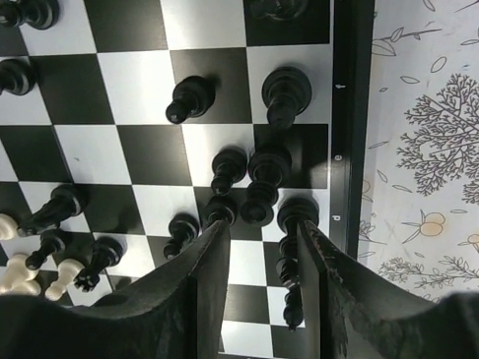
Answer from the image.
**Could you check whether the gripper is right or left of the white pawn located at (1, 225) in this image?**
Right.

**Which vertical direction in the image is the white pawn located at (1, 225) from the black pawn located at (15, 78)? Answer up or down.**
Down.

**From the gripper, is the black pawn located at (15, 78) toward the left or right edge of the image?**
Left.

